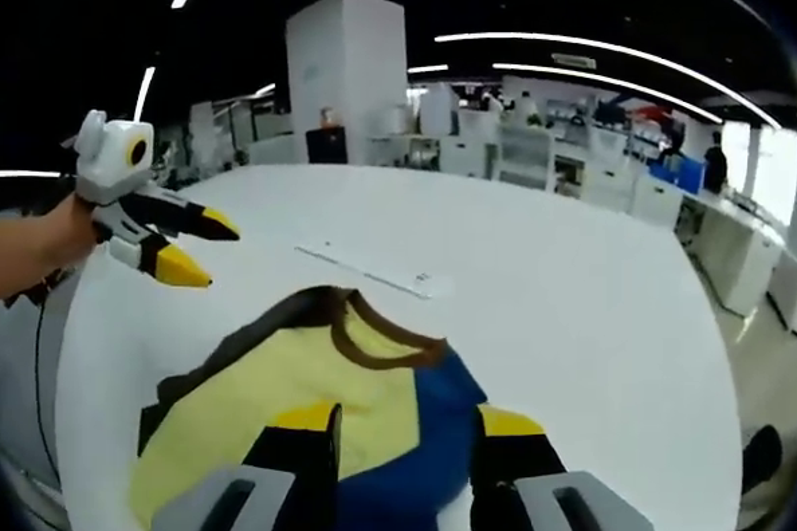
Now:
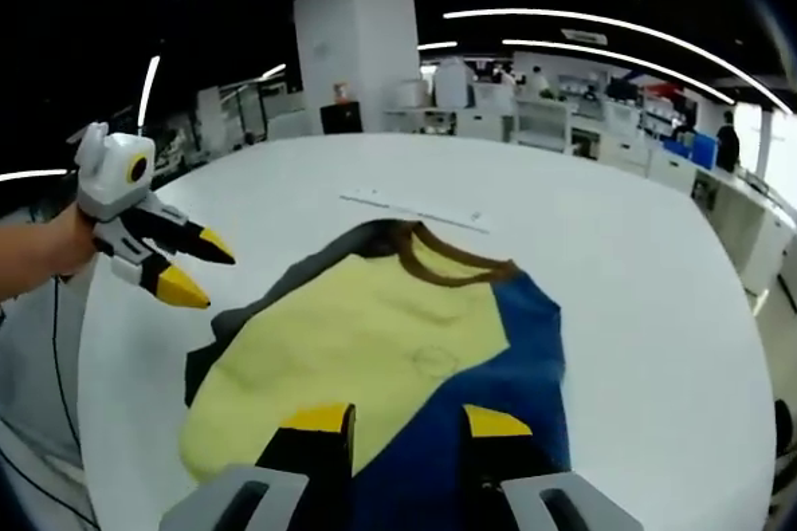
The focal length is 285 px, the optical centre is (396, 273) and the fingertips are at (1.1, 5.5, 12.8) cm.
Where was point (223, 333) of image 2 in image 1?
[163, 403]
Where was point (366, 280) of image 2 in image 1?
[292, 358]
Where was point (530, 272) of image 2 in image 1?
[465, 352]
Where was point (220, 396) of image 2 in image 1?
[158, 466]
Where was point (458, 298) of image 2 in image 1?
[379, 383]
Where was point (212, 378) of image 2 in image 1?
[151, 448]
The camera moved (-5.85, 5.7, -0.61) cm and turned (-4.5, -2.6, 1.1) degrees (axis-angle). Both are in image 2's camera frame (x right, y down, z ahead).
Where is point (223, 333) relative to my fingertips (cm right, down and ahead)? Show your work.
In image 1: (163, 403)
Lens distortion: too large to triangulate
Depth ≈ 19.1 cm
Right of the camera ≈ -13.6 cm
Down from the camera ≈ 4.7 cm
From the fingertips = (right, down, depth) - fingertips = (-13.6, 4.7, 19.1) - (1.1, 5.5, 12.8) = (-14.7, -0.8, 6.3) cm
Between the fingers? no
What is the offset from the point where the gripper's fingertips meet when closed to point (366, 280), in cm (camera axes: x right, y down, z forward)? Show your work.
In image 1: (292, 358)
Lens distortion: too large to triangulate
Depth ≈ 26.9 cm
Right of the camera = (x - centre x) · depth / focal length = (366 - 396) · 26.9 / 285 = -2.8 cm
Down from the camera = (y - centre y) · depth / focal length = (280 - 273) · 26.9 / 285 = 0.7 cm
From the fingertips = (right, down, depth) - fingertips = (-2.8, 0.7, 26.9) - (1.1, 5.5, 12.8) = (-3.9, -4.8, 14.1) cm
Between the fingers? no
